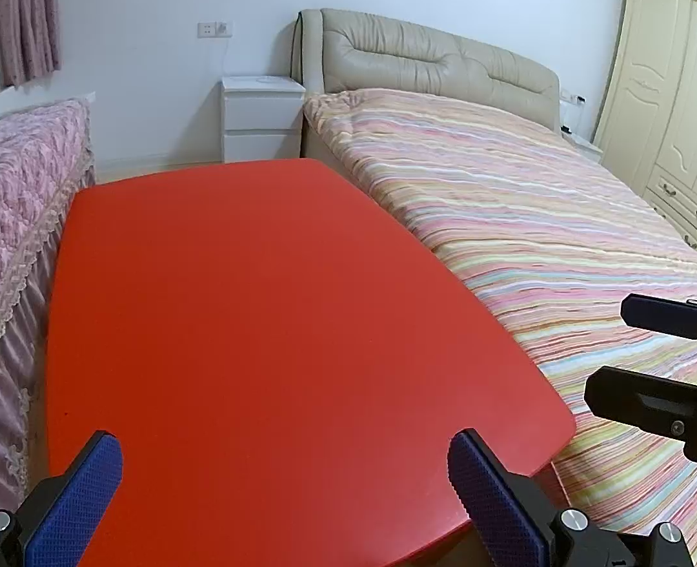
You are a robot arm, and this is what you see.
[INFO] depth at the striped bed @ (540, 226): 0.9 m
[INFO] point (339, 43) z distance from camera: 1.6 m
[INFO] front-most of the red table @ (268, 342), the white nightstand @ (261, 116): the red table
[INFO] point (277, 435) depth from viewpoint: 0.3 m
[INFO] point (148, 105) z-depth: 1.7 m
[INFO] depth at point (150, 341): 0.4 m
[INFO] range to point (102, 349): 0.3 m
